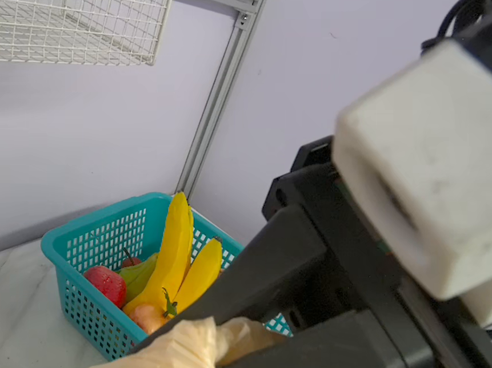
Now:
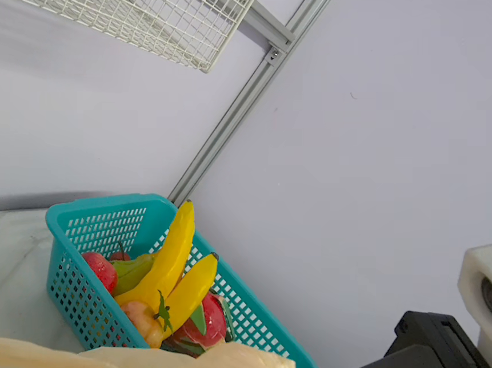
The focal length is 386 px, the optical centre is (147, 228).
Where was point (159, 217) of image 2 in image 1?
[161, 214]
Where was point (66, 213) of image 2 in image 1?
[60, 236]
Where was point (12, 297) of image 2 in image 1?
[30, 328]
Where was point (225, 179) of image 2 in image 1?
[226, 156]
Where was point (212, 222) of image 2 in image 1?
[221, 202]
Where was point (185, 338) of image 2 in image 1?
hidden
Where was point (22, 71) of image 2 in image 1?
out of view
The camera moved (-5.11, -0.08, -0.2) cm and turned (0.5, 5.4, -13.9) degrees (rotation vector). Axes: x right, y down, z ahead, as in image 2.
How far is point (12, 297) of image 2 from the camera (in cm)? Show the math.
Same point in image 1: (30, 328)
Lens distortion: small, but non-square pixels can throw off triangulation
Estimated depth ≈ 46.3 cm
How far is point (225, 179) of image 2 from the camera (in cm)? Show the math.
Same point in image 1: (226, 156)
Lens distortion: small, but non-square pixels can throw off triangulation
Estimated depth ≈ 86.2 cm
